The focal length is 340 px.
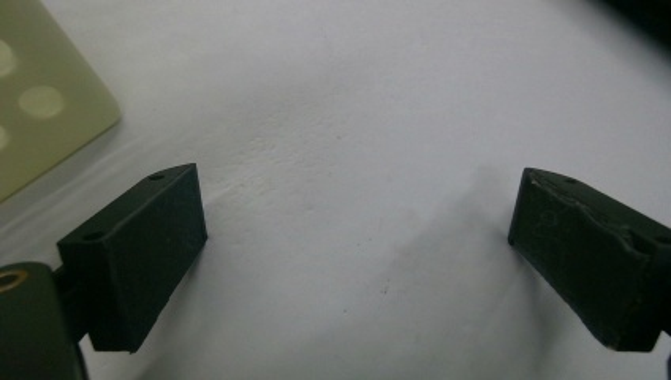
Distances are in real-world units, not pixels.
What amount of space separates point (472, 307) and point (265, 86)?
0.10 meters

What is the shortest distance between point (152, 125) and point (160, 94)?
14 mm

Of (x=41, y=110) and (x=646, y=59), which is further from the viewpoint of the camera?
(x=646, y=59)

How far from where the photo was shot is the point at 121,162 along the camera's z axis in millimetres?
109

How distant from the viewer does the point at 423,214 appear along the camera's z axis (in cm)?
10.6

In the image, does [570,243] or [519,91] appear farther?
[519,91]

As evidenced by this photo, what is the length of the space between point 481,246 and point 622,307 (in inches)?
1.62

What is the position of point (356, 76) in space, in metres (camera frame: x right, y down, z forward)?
(0.008, -0.042, 0.128)

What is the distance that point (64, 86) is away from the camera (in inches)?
3.65

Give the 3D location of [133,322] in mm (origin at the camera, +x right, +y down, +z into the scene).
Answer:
(-37, 24, 63)

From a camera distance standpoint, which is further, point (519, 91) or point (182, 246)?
point (519, 91)

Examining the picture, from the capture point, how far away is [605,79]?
0.13 metres

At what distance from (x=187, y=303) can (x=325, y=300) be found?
0.04m

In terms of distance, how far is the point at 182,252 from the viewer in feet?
0.26

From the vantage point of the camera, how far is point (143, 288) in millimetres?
66

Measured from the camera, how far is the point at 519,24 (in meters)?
0.14

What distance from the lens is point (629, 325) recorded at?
6.2 cm
